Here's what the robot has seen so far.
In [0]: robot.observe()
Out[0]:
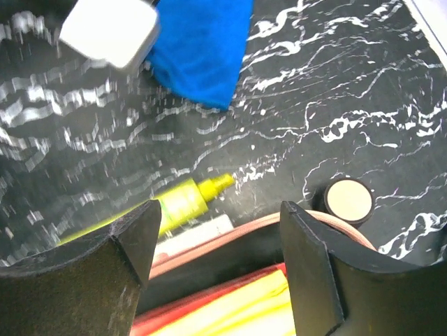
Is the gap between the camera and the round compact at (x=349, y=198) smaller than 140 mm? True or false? false
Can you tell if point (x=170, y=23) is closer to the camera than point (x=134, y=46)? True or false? false
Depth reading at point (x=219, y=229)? roughly 333 mm
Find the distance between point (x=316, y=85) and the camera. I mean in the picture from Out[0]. roughly 399 mm
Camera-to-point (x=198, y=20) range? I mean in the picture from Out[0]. roughly 405 mm
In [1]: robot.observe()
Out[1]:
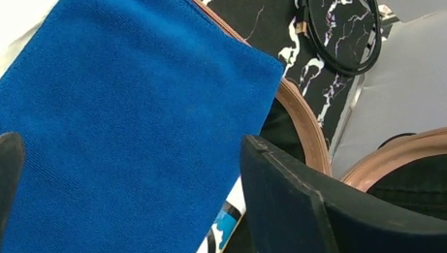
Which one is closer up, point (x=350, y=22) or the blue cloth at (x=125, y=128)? the blue cloth at (x=125, y=128)
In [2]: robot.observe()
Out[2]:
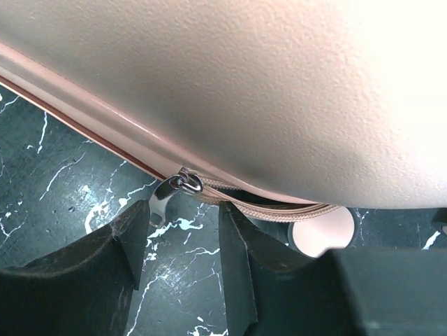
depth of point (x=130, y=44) roughly 85 mm
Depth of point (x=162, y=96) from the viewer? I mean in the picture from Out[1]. roughly 251 mm
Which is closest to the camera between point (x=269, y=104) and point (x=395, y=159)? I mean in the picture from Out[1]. point (x=269, y=104)
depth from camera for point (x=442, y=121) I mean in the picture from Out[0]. roughly 388 mm
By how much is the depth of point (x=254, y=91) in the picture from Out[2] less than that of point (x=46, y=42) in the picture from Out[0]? 330 mm
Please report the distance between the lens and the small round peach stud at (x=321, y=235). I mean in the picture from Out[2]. roughly 287 mm
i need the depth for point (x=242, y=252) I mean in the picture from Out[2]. roughly 85 mm
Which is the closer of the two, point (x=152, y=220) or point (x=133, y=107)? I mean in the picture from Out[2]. point (x=133, y=107)
